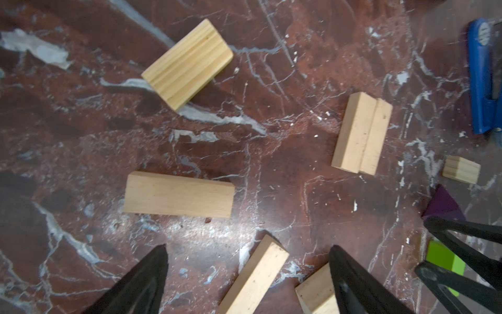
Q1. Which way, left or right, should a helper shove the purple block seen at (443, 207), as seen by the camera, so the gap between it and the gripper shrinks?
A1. left

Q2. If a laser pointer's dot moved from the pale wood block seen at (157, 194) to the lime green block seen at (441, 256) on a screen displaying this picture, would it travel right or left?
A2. right

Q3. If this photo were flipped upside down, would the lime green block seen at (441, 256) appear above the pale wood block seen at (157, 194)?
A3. yes

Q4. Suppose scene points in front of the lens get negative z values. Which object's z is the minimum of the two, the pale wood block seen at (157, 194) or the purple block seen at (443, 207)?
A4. the purple block

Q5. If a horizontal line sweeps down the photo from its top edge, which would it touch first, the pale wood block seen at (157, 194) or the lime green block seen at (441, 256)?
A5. the pale wood block

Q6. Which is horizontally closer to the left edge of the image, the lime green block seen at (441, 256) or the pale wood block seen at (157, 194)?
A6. the pale wood block

